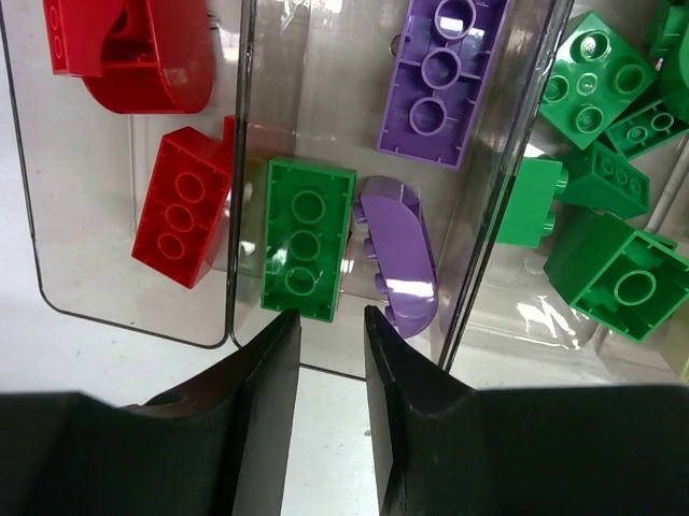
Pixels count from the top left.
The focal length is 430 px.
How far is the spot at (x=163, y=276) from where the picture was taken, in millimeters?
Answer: It's roughly 224 mm from the lens.
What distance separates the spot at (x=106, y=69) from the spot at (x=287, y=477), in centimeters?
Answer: Close to 24.3 cm.
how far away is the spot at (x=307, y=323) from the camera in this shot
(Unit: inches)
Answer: That's 8.7 in.
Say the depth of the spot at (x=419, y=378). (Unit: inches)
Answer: Approximately 3.3 in.
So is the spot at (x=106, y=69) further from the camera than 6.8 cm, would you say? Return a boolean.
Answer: true
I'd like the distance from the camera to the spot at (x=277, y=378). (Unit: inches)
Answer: The spot at (x=277, y=378) sits about 3.9 in away.
